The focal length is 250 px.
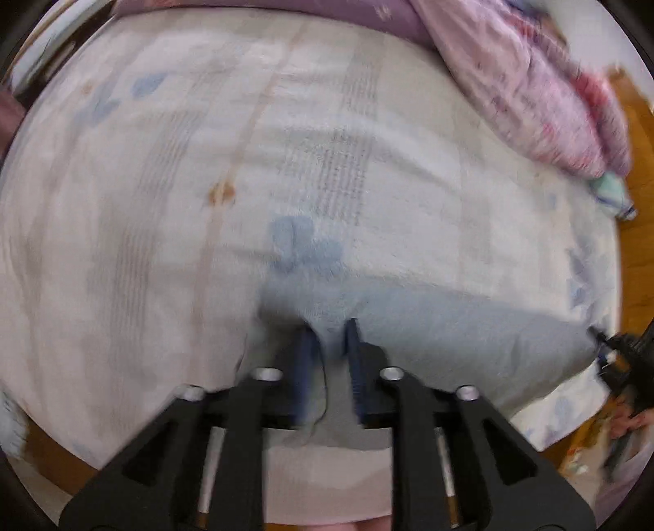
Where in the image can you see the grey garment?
(429, 323)

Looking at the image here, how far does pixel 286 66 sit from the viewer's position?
28.7 centimetres

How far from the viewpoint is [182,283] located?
0.740 feet

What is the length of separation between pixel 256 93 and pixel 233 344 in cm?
31.3

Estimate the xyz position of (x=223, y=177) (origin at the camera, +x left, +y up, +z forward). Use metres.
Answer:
(0.115, 0.097, 0.251)

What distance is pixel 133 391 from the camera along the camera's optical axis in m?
0.195

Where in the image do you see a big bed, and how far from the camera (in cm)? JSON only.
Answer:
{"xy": [123, 245], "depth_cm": 21.7}

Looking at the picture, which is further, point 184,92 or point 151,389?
point 184,92

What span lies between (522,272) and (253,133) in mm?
448

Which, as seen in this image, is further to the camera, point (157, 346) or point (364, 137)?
point (364, 137)

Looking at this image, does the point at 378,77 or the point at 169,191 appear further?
the point at 378,77

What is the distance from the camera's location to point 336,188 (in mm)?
275

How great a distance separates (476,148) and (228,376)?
48.5cm

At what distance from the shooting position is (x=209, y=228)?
240 mm

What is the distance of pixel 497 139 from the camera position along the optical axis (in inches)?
13.65

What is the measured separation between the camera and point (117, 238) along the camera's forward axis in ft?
0.709

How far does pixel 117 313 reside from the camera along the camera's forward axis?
0.206m

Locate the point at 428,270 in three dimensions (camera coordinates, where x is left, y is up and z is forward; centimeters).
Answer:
(-12.0, -0.7, 28.0)

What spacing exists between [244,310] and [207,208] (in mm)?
116
